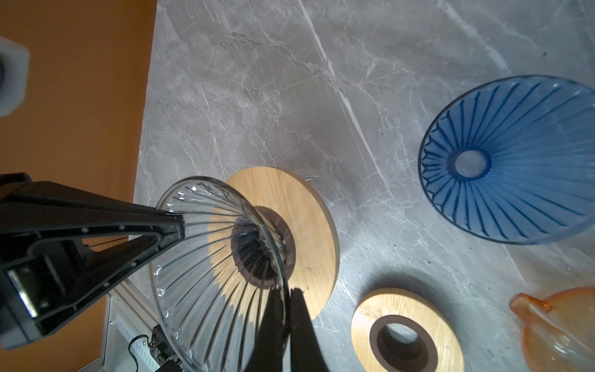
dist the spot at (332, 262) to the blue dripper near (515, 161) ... 0.178 meters.
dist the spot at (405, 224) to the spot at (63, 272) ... 0.270 meters.
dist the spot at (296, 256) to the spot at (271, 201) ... 0.041 meters.
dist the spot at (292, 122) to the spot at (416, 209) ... 0.176 meters.
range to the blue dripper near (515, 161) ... 0.175 meters.
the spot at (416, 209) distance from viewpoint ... 0.219 meters.
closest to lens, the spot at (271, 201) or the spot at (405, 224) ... The spot at (271, 201).
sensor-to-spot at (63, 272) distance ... 0.111 meters.
